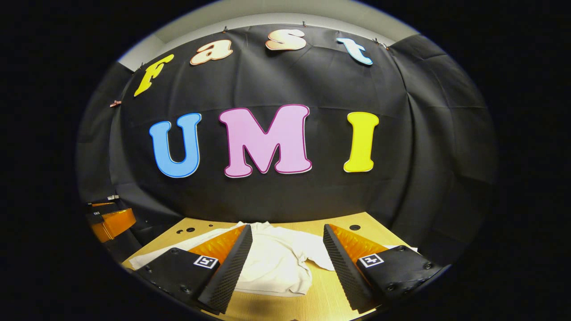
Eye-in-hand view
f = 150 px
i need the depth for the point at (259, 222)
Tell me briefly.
Depth: 25.5 inches.

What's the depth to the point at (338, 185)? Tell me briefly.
Around 25.4 inches.

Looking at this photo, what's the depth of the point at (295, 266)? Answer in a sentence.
I'd estimate 14.2 inches.

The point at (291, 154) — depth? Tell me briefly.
23.2 inches.

